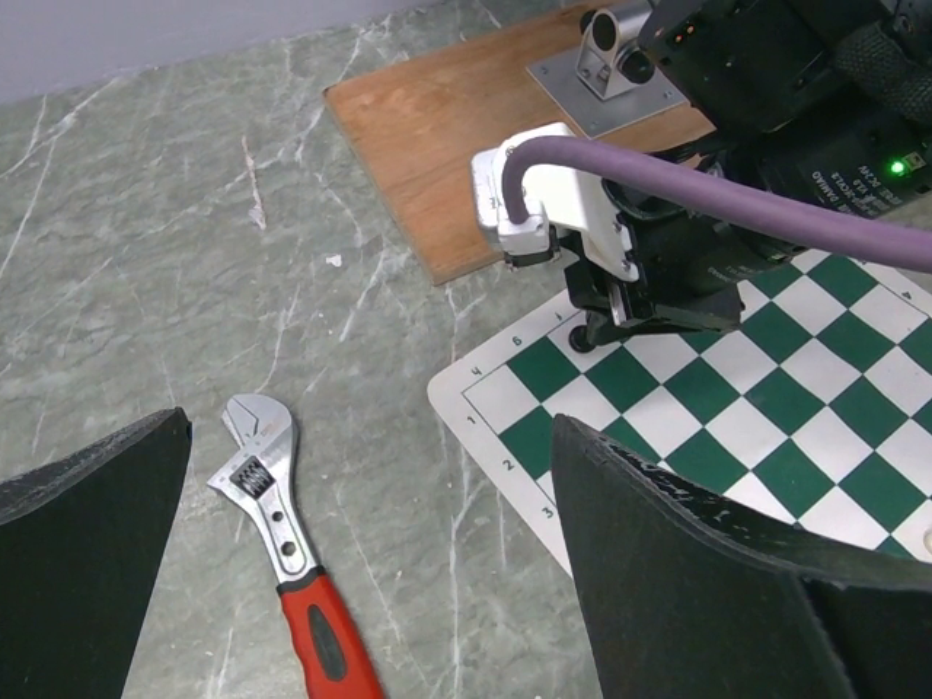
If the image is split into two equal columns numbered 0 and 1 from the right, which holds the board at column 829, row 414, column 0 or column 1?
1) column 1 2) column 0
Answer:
2)
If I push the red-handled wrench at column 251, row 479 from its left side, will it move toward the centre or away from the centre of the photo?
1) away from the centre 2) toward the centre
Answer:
2)
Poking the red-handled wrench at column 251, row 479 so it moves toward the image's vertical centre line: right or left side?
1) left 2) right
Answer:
1)
